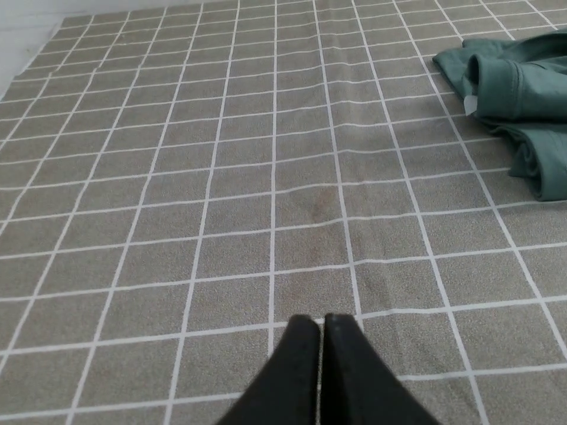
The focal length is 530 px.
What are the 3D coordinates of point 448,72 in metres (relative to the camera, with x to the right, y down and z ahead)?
(0.149, -0.126, 0.478)

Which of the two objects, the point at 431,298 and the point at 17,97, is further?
the point at 17,97

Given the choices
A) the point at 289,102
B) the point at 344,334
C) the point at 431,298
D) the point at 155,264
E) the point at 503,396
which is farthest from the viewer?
the point at 289,102

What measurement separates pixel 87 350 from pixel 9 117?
0.33 m

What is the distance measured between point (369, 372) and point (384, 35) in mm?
544

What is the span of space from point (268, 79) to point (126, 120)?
0.14 m

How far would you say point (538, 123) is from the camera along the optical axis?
36.2 centimetres

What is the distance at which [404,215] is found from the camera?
0.34 meters

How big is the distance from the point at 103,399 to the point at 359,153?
0.24 meters

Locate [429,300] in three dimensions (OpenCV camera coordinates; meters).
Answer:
(0.078, 0.047, 0.282)

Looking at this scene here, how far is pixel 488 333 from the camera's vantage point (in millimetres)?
261

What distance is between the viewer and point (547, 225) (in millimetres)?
315

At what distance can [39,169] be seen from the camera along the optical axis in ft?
1.45

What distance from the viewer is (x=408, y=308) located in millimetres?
280

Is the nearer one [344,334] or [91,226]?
[344,334]

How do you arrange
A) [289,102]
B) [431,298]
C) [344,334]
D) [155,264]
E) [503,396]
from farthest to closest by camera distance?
1. [289,102]
2. [155,264]
3. [431,298]
4. [503,396]
5. [344,334]

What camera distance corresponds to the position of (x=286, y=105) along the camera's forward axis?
1.570ft

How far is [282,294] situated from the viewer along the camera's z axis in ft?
0.98

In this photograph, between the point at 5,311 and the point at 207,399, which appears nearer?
the point at 207,399

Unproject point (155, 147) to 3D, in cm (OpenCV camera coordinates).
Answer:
(-10.5, -5.3, 44.6)

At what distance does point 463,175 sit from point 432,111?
0.307 ft

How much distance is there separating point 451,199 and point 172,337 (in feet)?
0.64

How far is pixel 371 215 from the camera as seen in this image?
34.3cm
